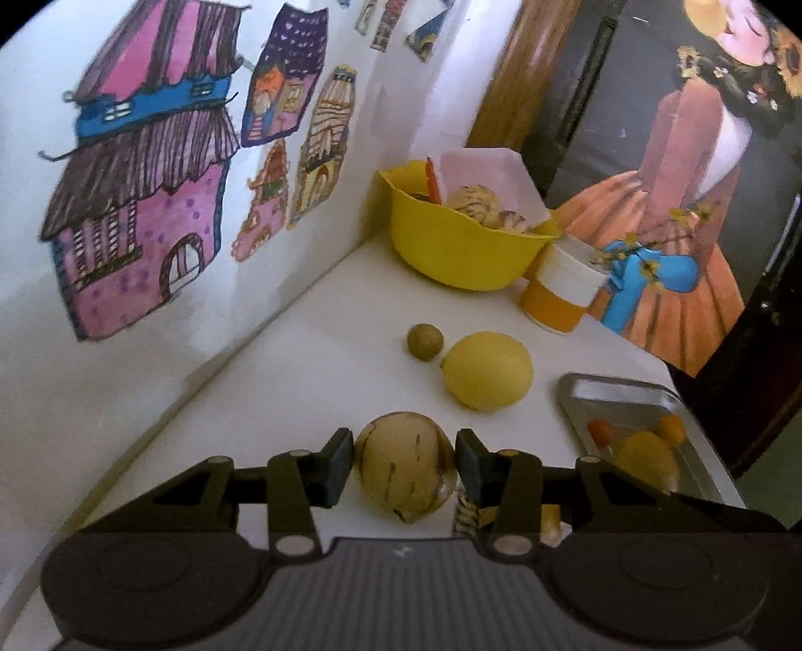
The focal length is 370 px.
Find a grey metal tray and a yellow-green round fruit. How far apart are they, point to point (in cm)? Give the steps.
Grey metal tray: pixel (633, 405), depth ≈ 33.4 cm
Yellow-green round fruit: pixel (488, 374), depth ≈ 23.3 cm
Gap in the image plane ≈ 19.2 cm
Depth gap = 33.4 − 23.3 = 10.1 cm
Total distance = √(gap in the image plane² + depth gap²) = √(19.2² + 10.1²) = 21.7 cm
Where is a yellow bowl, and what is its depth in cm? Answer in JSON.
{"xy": [463, 254], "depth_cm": 35.1}
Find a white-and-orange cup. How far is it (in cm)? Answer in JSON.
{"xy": [566, 279], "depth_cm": 37.7}
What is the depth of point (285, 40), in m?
0.100
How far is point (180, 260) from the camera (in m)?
0.120
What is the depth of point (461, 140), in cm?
45.7
